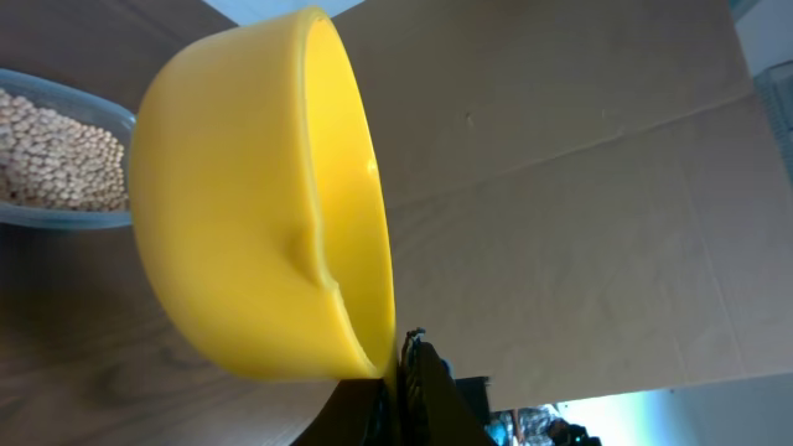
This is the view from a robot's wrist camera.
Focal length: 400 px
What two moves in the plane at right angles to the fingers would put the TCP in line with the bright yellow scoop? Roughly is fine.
0.02 m to the left, then 0.04 m up

